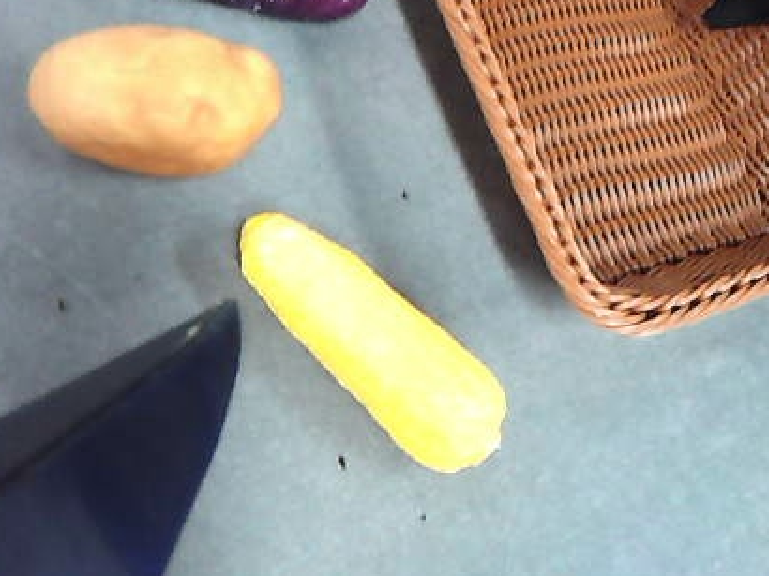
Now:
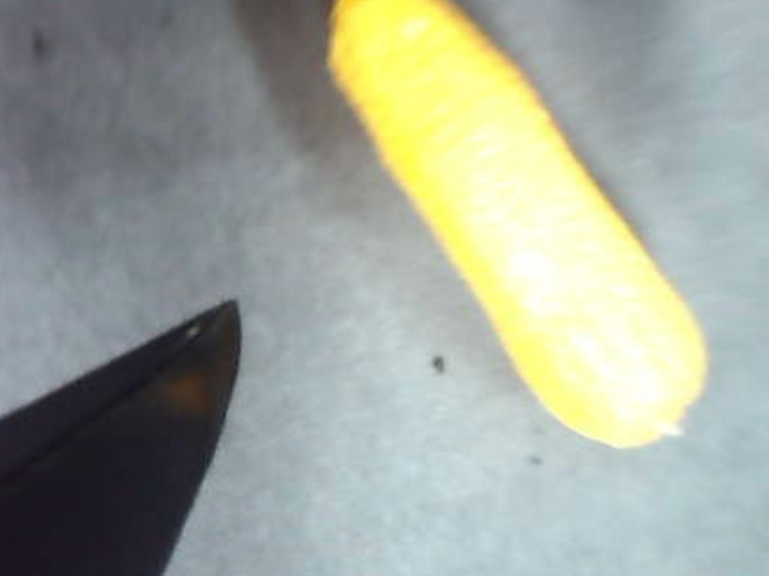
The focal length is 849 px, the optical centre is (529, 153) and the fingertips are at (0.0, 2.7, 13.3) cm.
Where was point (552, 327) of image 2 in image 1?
[402, 382]
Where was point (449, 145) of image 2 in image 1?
[319, 293]
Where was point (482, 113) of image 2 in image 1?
[336, 272]
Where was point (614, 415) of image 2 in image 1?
[456, 436]
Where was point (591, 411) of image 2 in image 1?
[438, 435]
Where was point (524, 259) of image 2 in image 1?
[376, 347]
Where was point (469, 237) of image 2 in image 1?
[341, 345]
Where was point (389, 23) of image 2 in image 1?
[273, 233]
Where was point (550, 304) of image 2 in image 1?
[399, 368]
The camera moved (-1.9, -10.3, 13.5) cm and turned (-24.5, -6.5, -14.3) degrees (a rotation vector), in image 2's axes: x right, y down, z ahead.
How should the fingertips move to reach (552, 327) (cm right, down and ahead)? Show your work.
In image 1: (402, 382)
Lens distortion: small
Without the rotation = (402, 382) rotated by (24.5, 6.5, 14.3) degrees = (495, -10)
Parallax in y = -10 - 327 = -337 px
Pixels from centre = -10 - 153 = -163 px
Depth = (focal length · move down - pixels from centre · move ahead) / parallax = (849 · (-10.3) - (-163) · 13.5) / (-337) = (-8744.7 - (-2200.5)) / (-337) = -6544.2 / (-337) = 19.4 cm
Right of the camera = (x - centre x) · depth / focal length = (552 - 529) · 19.4 / 849 = 0.5 cm
Down from the camera = (y - centre y) · depth / focal length = (327 - 153) · 19.4 / 849 = 4.0 cm
From the fingertips = (right, down, depth) - fingertips = (0.5, 4.0, 19.4) - (0.0, 2.7, 13.3) = (0.5, 1.3, 6.1) cm
If I closed now, would that point be between the fingertips? no
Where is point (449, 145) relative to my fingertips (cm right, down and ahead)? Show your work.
In image 1: (319, 293)
Lens distortion: small
Without the rotation = (319, 293) rotated by (24.5, 6.5, 14.3) degrees = (432, -118)
Parallax in y = -118 - 145 = -263 px
Pixels from centre = -118 - 153 = -271 px
Depth = (focal length · move down - pixels from centre · move ahead) / parallax = (849 · (-10.3) - (-271) · 13.5) / (-263) = (-8744.7 - (-3658.5)) / (-263) = -5086.2 / (-263) = 19.3 cm
Right of the camera = (x - centre x) · depth / focal length = (449 - 529) · 19.3 / 849 = -1.8 cm
Down from the camera = (y - centre y) · depth / focal length = (145 - 153) · 19.3 / 849 = -0.2 cm
From the fingertips = (right, down, depth) - fingertips = (-1.8, -0.2, 19.3) - (0.0, 2.7, 13.3) = (-1.8, -2.9, 6.0) cm
If I closed now, would that point be between the fingertips? no
